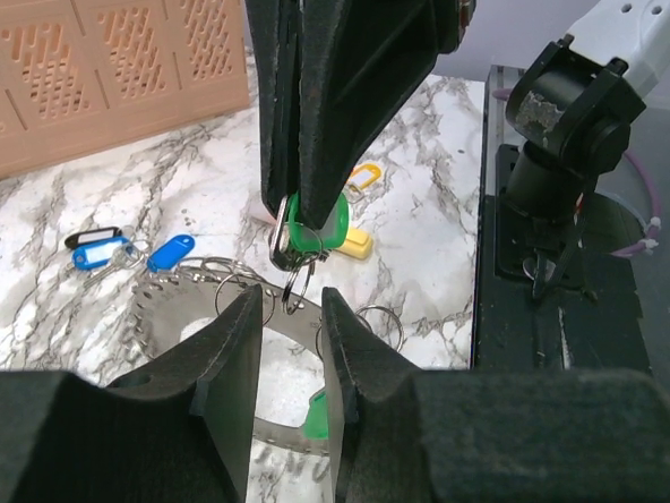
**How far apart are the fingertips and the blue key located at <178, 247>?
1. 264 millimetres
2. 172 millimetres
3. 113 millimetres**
1.

